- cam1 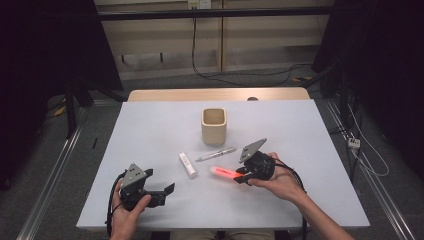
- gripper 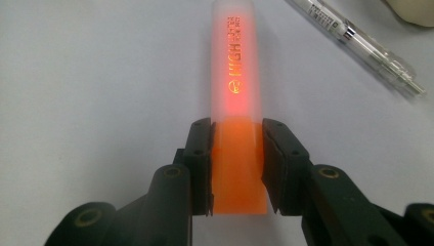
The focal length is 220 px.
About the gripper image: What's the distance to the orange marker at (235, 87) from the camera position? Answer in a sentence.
In camera coordinates, the orange marker at (235, 87) has a depth of 89 millimeters.
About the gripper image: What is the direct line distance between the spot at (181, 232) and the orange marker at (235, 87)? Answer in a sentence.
Going straight from the spot at (181, 232) to the orange marker at (235, 87) covers 58 millimeters.
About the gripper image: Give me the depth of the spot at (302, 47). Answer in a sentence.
From where the picture was taken, the spot at (302, 47) is about 151 millimeters away.
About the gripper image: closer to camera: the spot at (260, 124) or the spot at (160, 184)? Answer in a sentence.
Of the spot at (260, 124) and the spot at (160, 184), the lower depth value goes to the spot at (160, 184).
